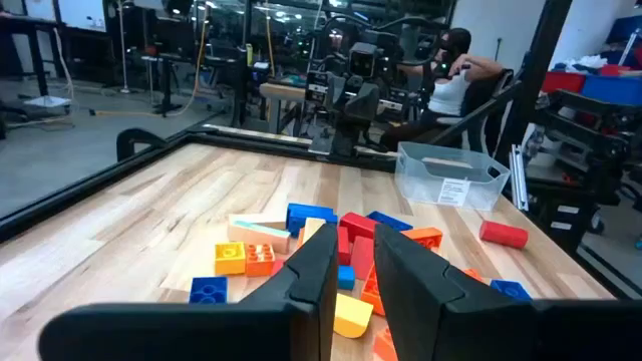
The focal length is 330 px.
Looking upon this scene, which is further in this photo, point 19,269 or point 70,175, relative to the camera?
point 70,175

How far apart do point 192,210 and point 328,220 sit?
0.17 meters

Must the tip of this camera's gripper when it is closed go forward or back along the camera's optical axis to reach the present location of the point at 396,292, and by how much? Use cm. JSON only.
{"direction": "back", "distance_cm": 2.8}

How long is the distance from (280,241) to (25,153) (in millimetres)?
2709

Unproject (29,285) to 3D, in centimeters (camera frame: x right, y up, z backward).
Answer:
(-24.2, -8.4, -26.4)

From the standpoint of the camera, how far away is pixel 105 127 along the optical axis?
2.85 metres

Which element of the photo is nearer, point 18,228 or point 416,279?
point 416,279

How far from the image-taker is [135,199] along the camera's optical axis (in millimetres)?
408

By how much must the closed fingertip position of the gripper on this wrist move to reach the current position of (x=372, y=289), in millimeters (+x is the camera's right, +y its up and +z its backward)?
(37, -83, -203)

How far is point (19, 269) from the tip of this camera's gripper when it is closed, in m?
0.33

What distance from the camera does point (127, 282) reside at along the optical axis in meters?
0.28

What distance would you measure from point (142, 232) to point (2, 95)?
12.406ft

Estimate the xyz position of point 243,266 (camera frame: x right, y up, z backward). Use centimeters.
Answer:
(-8.1, -8.3, -32.6)

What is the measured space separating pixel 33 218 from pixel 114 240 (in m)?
0.10

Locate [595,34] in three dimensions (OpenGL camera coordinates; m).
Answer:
(2.476, 1.356, -2.933)

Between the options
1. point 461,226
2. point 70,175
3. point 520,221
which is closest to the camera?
point 461,226

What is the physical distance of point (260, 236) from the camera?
360 millimetres

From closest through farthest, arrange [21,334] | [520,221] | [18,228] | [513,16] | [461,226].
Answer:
[21,334]
[18,228]
[461,226]
[520,221]
[513,16]

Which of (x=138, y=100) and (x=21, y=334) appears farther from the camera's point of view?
(x=138, y=100)

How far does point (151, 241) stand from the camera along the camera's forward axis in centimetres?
33.5

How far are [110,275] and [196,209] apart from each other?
0.13 metres

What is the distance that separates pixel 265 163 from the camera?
22.87 inches

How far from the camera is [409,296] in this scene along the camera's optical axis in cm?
7.3

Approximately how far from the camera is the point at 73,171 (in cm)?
205.3

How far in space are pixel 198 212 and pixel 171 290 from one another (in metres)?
0.13

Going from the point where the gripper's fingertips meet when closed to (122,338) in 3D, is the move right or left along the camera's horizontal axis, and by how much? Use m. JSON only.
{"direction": "left", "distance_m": 0.033}

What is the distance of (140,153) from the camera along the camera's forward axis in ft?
1.77
